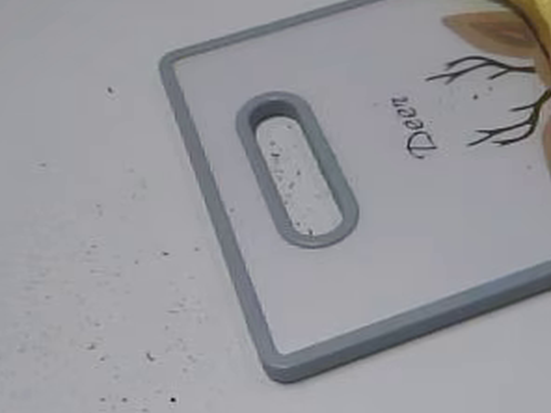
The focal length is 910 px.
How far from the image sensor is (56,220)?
457mm

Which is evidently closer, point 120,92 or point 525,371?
point 525,371

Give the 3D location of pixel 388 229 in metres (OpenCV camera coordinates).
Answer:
(0.052, 0.011, 0.416)

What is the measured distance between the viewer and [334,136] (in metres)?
0.460

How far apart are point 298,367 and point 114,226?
12.7 cm

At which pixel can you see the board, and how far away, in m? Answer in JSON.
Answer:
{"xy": [391, 246], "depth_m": 0.409}

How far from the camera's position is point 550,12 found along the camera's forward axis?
44.7 centimetres

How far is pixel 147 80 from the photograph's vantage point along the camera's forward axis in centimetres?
51.3

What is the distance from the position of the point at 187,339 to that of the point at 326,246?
7.5 cm

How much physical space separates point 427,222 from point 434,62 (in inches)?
4.25

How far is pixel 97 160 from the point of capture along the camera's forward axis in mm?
479

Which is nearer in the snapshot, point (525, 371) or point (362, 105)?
point (525, 371)

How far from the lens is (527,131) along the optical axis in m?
0.440

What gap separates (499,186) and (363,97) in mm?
92

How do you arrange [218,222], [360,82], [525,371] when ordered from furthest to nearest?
1. [360,82]
2. [218,222]
3. [525,371]

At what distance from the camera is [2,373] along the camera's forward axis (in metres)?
0.405

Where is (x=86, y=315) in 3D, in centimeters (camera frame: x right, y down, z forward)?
(-8.4, 4.9, 41.8)

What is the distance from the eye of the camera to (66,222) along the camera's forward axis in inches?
17.95

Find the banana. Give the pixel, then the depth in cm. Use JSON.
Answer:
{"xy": [550, 4], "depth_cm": 44.9}
